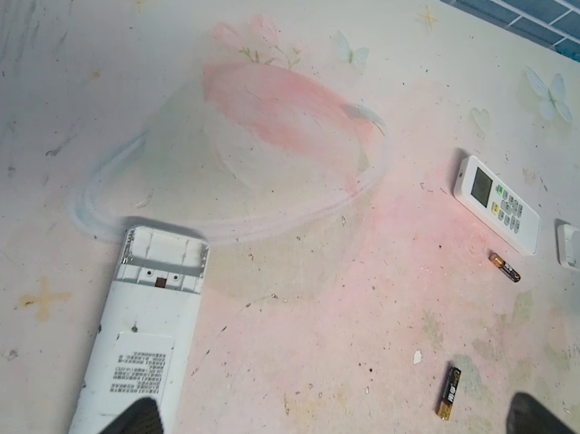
Do I correct left or right to get aligned with the long white back-up remote?
Answer:
Left.
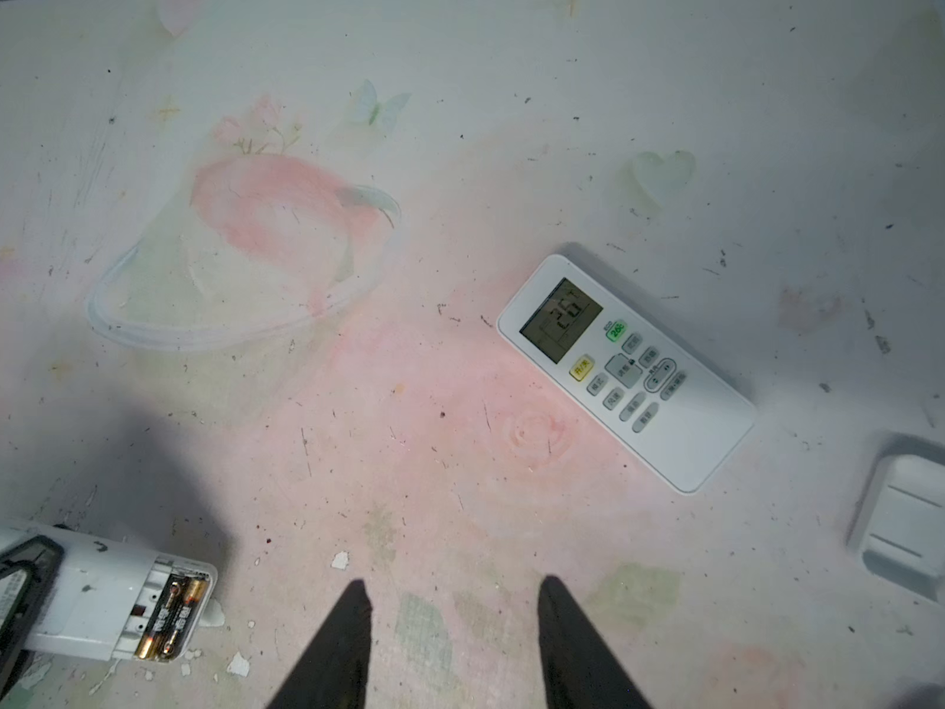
Do I correct left or right to get aligned with the loose white cover at 915,523?
Answer:
Right.
